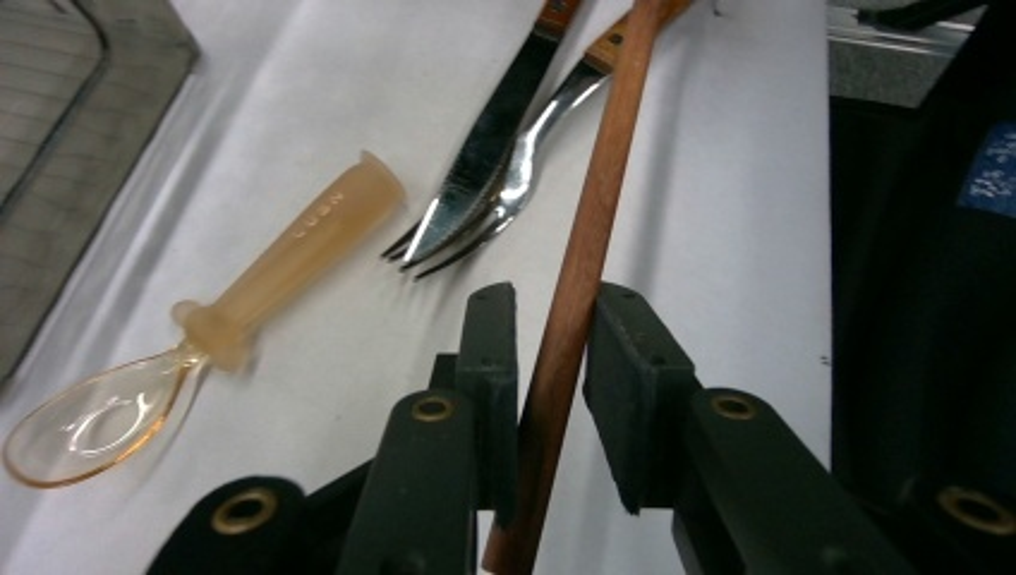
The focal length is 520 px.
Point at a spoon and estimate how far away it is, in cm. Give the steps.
Location: (99, 420)
Opposite edges: (184, 302), (236, 368)
Size in pixels = √((236 − 184)² + (368 − 302)²) = 84 px
Real size ≈ 2.5 cm
Distance from the camera = focal length × real size / size in pixels = 520 × 2.5 / 84 = 15.5 cm
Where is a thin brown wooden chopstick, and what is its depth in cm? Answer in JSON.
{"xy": [513, 545], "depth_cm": 8.3}
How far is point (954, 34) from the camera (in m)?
1.03
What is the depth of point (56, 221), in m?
0.16
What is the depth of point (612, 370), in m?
0.09
